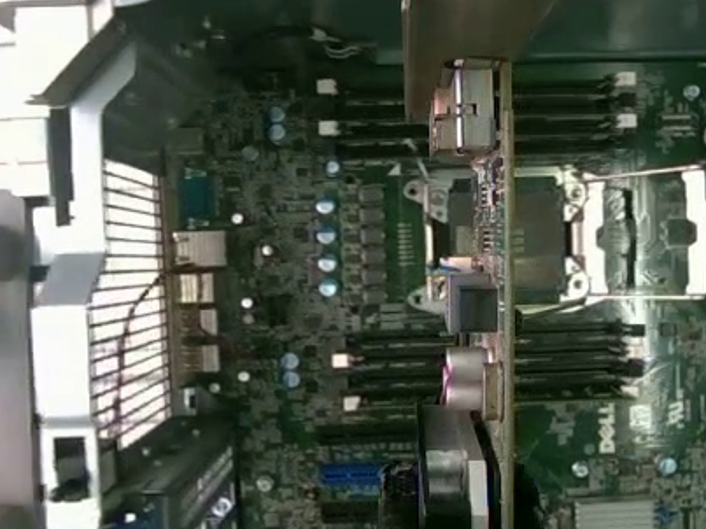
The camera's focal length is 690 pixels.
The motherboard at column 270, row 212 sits 358 mm from the camera.
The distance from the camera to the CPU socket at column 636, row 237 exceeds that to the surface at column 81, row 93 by 114 mm.
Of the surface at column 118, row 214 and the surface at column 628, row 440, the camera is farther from the surface at column 628, row 440.
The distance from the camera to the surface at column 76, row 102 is 227 mm.
